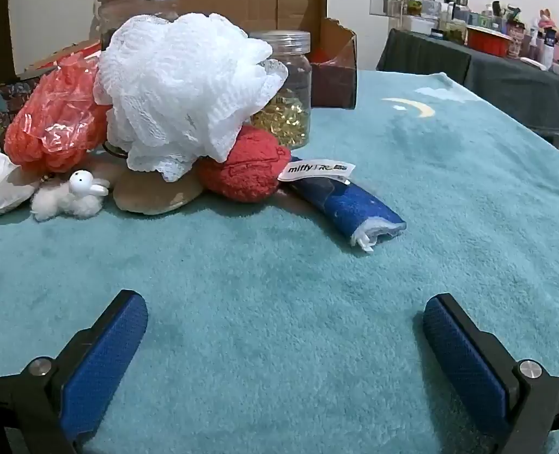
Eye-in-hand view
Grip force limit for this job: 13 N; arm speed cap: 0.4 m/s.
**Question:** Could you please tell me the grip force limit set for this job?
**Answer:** The grip force limit is 13 N.

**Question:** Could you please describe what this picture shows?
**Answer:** A robot gripper's two fingers reach over a table with a teal cloth, where a white mesh pouf, a red knitted item, a small plush toy, a jar and other odds and ends are gathered toward the back.

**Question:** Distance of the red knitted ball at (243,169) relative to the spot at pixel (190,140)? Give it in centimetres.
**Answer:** ~2.8 centimetres

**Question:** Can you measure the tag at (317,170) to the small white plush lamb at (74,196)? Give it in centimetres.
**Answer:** ~12.3 centimetres

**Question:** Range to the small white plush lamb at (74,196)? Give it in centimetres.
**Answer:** ~15.0 centimetres

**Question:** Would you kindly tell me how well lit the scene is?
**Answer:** The scene is evenly and fairly brightly lit.

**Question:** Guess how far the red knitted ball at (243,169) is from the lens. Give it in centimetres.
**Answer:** ~15.0 centimetres

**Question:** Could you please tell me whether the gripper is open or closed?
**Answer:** It is open.

